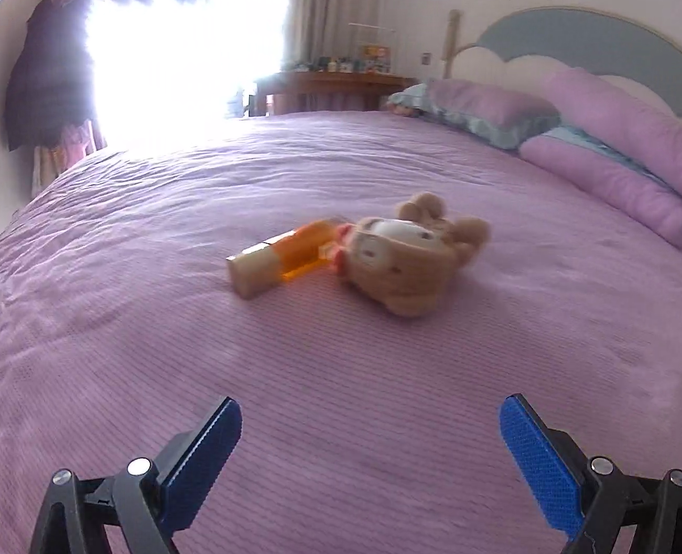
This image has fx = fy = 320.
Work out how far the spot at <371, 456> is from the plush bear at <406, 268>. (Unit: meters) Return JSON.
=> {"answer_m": 0.121}
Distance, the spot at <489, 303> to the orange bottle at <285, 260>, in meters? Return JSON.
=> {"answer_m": 0.174}
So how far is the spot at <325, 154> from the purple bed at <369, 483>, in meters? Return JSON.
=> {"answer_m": 0.614}
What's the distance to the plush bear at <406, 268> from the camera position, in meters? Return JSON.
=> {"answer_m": 0.211}
